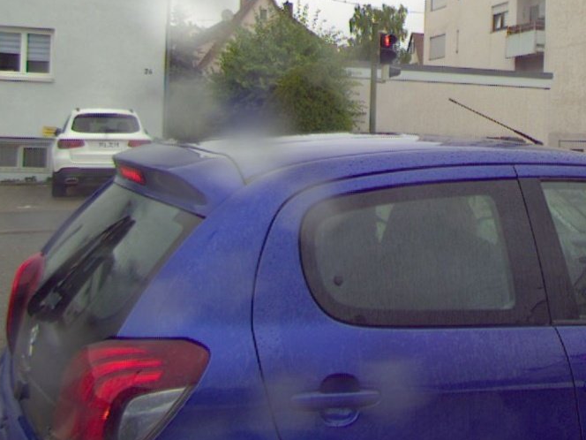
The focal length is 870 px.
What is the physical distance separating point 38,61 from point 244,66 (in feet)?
24.3

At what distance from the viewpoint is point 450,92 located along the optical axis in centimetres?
1971

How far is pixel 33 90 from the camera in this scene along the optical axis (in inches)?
809

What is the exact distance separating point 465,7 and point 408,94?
21866mm

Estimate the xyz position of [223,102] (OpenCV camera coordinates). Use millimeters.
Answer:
(-1445, -2453, 19005)

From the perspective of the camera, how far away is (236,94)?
1780 centimetres

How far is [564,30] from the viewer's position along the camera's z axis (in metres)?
30.6

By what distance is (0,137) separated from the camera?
20.7 metres

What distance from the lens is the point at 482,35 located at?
3764 centimetres

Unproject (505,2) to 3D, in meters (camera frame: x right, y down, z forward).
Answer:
(9.00, -8.81, 35.39)

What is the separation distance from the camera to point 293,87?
1662 centimetres

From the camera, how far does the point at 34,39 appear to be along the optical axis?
815 inches

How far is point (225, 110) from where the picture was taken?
18.5 metres

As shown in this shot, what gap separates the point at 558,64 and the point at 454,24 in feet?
50.8

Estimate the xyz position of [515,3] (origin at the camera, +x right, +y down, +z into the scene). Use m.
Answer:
(9.32, -8.67, 34.80)
